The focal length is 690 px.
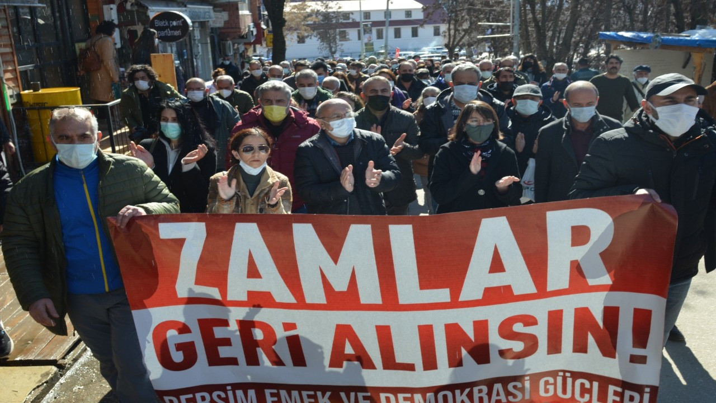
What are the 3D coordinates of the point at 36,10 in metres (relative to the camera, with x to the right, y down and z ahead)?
(-5.75, -3.41, 12.32)

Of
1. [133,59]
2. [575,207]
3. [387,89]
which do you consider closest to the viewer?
[575,207]

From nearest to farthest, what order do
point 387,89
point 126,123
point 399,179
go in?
point 399,179, point 387,89, point 126,123

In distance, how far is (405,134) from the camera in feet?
19.5

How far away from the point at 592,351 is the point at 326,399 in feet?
4.47

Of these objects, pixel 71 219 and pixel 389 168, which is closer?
pixel 71 219

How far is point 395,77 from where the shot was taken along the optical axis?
40.9ft

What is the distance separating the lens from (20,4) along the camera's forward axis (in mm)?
9547

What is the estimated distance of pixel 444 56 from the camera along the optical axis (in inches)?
1483

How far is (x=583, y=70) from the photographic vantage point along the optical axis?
45.3 feet

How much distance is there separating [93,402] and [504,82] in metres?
6.61

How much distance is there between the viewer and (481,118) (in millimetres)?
4770

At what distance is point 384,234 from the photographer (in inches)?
138

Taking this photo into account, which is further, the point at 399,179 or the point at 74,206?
the point at 399,179

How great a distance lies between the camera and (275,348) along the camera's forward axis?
11.8 feet

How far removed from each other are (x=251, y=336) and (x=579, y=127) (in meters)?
3.17

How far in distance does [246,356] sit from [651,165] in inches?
94.6

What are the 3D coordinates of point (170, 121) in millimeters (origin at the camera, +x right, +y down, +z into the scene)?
(-1425, -607, 5254)

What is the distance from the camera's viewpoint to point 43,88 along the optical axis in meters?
12.0

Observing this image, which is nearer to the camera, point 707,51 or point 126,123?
point 126,123

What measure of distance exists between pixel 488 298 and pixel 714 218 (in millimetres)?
1539

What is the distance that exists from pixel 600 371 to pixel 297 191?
2.49 m

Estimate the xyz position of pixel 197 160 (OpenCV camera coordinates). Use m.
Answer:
(-1.20, -0.31, 5.16)
